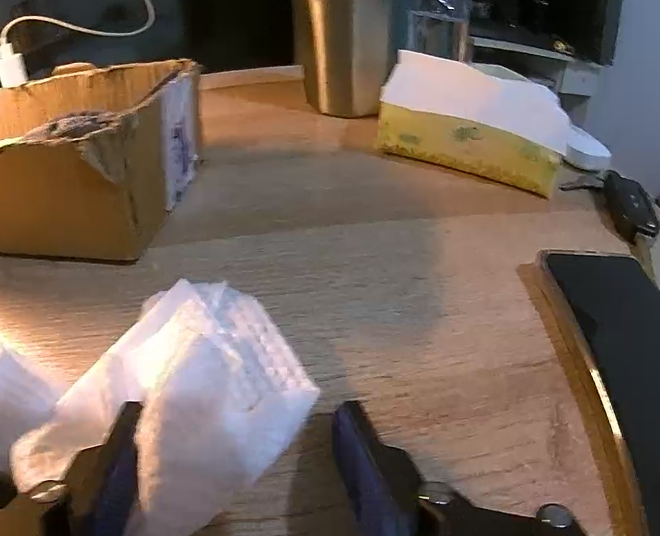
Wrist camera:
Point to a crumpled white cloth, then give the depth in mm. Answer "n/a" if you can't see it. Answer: x=220, y=372, 107 millimetres
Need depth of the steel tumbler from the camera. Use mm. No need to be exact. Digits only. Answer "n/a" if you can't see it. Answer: 283
